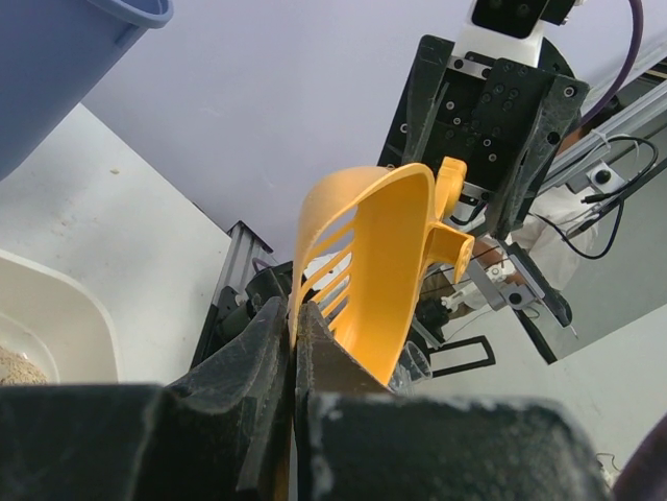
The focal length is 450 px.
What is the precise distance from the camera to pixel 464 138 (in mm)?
322

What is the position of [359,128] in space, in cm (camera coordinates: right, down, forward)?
(4.4, -21.3, 79.8)

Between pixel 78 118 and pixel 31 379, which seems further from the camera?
pixel 78 118

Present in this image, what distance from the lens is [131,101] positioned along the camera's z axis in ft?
2.466

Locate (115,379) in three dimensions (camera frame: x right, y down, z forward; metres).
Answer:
(-0.178, 0.105, 0.355)

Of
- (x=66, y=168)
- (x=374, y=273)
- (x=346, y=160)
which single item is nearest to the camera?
(x=374, y=273)

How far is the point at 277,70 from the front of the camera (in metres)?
0.742

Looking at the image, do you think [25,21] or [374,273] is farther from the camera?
[25,21]

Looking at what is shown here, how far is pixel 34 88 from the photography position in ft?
1.096

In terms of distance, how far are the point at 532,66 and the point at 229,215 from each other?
0.652m

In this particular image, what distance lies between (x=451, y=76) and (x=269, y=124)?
518mm

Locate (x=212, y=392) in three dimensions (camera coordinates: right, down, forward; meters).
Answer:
(-0.020, 0.023, 0.072)

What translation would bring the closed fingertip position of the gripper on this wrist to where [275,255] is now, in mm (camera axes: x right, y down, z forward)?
(-107, -9, 773)

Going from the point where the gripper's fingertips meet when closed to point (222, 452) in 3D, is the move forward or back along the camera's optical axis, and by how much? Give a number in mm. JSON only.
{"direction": "back", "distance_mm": 98}

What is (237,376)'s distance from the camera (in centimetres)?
8.2

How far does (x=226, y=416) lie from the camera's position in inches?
1.91

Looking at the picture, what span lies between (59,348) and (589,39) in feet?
2.801

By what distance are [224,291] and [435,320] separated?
1.050m

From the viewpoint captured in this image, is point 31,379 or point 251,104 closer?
point 31,379

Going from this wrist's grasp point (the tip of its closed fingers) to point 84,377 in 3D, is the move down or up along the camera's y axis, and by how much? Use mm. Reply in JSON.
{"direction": "down", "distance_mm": 90}

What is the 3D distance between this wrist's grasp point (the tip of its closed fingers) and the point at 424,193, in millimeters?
72

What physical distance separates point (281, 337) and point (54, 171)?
57.0 cm

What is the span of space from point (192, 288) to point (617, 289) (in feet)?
8.408

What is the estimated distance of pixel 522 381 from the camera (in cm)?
256.3

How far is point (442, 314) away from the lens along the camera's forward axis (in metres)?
1.574

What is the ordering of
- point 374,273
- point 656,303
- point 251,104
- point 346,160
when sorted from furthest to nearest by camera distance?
point 656,303 → point 346,160 → point 251,104 → point 374,273

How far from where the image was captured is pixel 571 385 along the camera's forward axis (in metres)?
2.432
